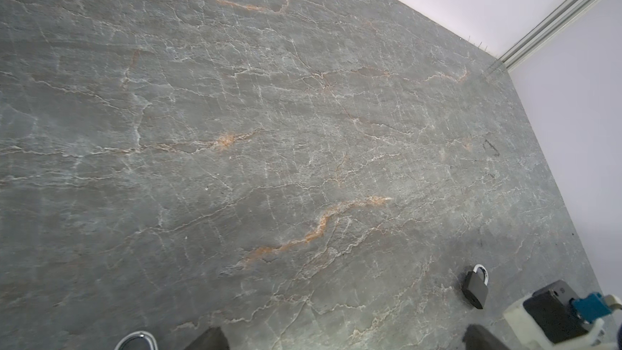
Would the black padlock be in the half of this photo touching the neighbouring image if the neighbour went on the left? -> no
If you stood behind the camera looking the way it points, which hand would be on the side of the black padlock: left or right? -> right
